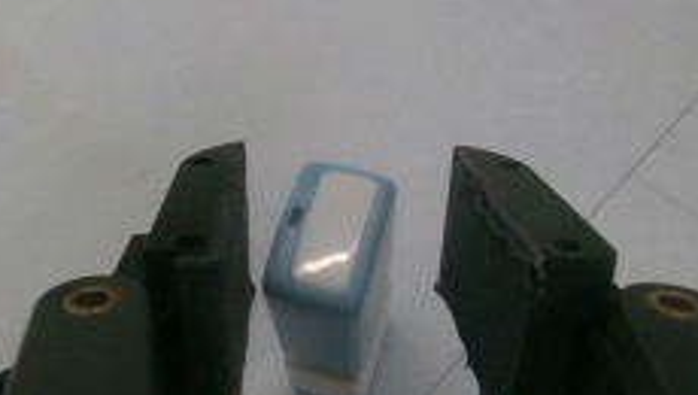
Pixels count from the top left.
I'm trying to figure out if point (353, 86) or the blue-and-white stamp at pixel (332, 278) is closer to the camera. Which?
blue-and-white stamp at pixel (332, 278)

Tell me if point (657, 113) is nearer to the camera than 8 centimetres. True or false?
false

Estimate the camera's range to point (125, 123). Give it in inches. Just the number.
6.8

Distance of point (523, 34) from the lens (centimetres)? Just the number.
18.6

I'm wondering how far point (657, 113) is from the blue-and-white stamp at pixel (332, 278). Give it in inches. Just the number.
4.8

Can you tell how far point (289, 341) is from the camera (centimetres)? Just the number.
9.9

